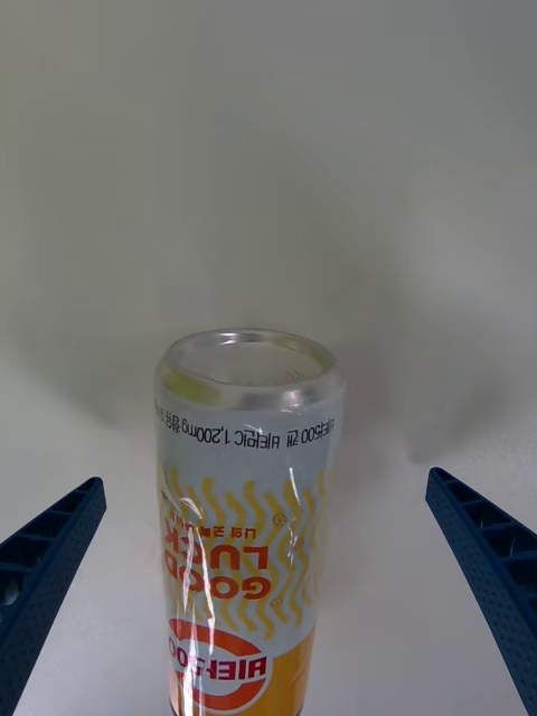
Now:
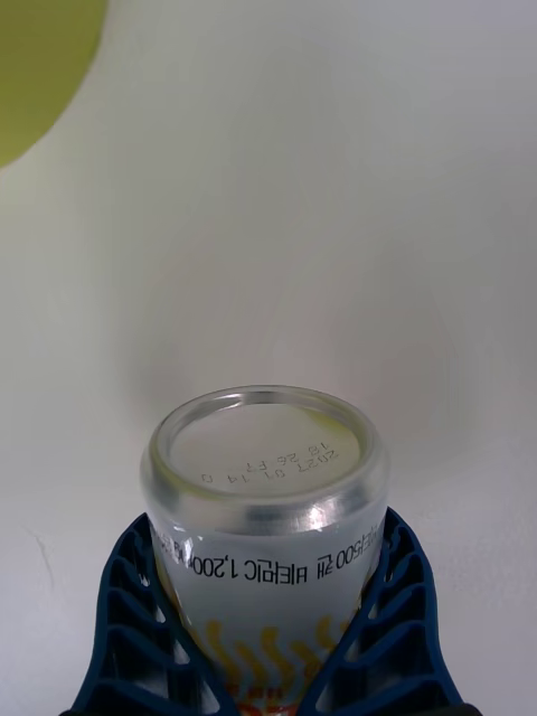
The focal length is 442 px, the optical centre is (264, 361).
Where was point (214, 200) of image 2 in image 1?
[122, 142]
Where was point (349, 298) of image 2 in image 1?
[295, 216]
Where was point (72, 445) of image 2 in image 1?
[54, 440]
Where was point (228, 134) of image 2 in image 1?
[116, 58]
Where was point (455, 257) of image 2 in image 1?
[402, 141]
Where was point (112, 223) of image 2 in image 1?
[22, 195]
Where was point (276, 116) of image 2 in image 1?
[163, 21]
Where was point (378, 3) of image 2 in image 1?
out of view
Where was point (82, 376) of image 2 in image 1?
[42, 368]
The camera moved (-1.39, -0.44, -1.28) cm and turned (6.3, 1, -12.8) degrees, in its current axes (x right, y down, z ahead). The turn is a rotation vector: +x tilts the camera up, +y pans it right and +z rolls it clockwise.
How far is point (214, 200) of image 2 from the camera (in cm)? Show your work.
Same point in image 1: (122, 142)
Lens distortion: small
With the camera's turn undone = (122, 142) rotated by (-6.3, -1, 12.8) degrees = (165, 173)
Parallax in x = 165 - 214 = -49 px
Pixels from centre = 165 - 264 = -99 px
Depth = (focal length * move right - pixels from centre * move ahead) / parallax = (442 * (-1.39) - (-99) * (-1.28)) / (-49) = (-614.38 - 126.72) / (-49) = -741.1 / (-49) = 15.1 cm
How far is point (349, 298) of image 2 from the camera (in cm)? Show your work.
Same point in image 1: (295, 216)
Lens distortion: small
With the camera's turn undone = (295, 216) rotated by (-6.3, -1, 12.8) degrees = (312, 277)
Parallax in x = 312 - 349 = -37 px
Pixels from centre = 312 - 264 = 48 px
Depth = (focal length * move right - pixels from centre * move ahead) / parallax = (442 * (-1.39) - 48 * (-1.28)) / (-37) = (-614.38 - (-61.44)) / (-37) = -552.94 / (-37) = 14.9 cm
